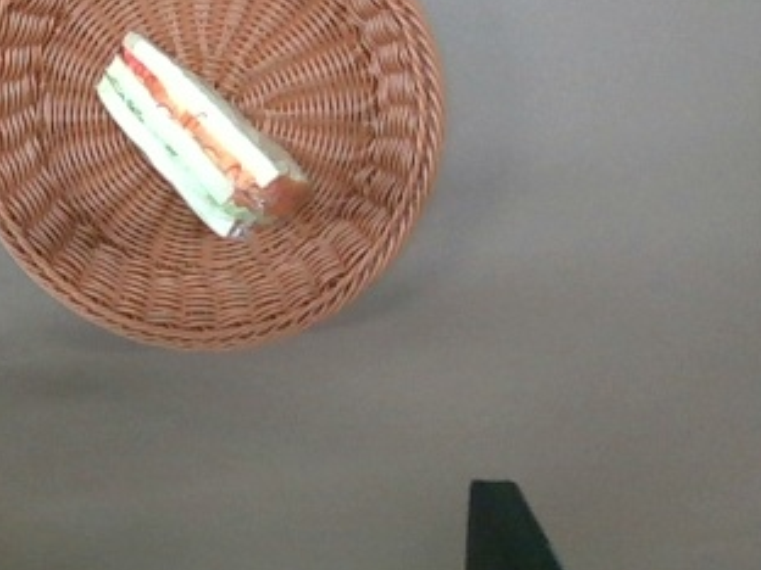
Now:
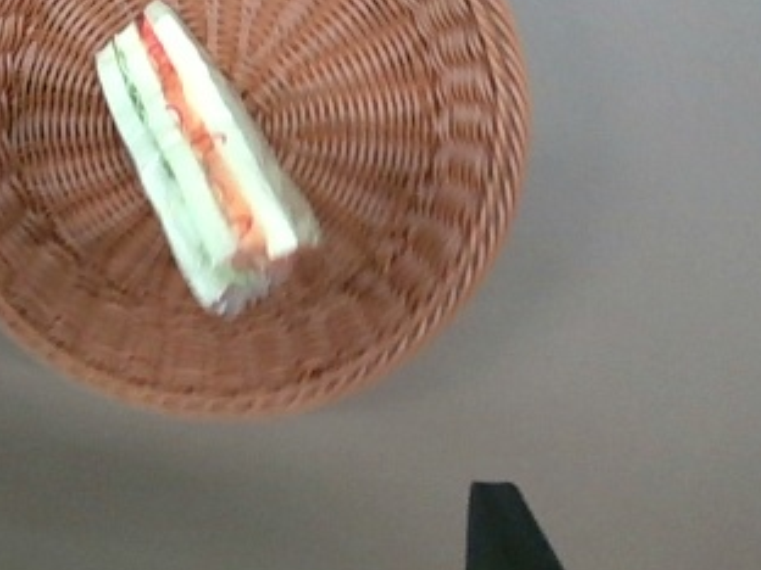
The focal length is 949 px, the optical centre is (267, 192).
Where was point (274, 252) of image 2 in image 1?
[262, 182]
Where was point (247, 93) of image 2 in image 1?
[218, 84]
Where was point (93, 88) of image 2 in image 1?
[101, 114]
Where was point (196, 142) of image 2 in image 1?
[186, 124]
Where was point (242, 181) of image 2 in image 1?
[226, 140]
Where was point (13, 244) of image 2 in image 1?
[74, 251]
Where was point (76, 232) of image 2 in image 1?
[119, 231]
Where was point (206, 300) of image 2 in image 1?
[222, 232]
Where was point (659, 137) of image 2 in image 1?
[549, 28]
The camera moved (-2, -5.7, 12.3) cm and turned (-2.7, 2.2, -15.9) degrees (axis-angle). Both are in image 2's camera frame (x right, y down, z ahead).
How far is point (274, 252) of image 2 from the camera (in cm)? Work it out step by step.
Match in image 1: (262, 182)
Lens distortion: small
Without the rotation = (262, 182) rotated by (2.7, -2.2, 15.9) degrees = (235, 132)
Shift in y = 132 - 252 = -120 px
Pixels from centre = 132 - 192 = -60 px
Depth = (focal length · move down - pixels from centre · move ahead) / shift = (949 · (-5.7) - (-60) · 12.3) / (-120) = (-5409.3 - (-738)) / (-120) = -4671.3 / (-120) = 38.9 cm
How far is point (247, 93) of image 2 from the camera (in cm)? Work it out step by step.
Match in image 1: (218, 84)
Lens distortion: small
Without the rotation = (218, 84) rotated by (2.7, -2.2, 15.9) degrees = (219, 24)
Shift in y = 24 - 93 = -69 px
Pixels from centre = 24 - 192 = -168 px
Depth = (focal length · move down - pixels from centre · move ahead) / shift = (949 · (-5.7) - (-168) · 12.3) / (-69) = (-5409.3 - (-2066.4)) / (-69) = -3342.9 / (-69) = 48.4 cm
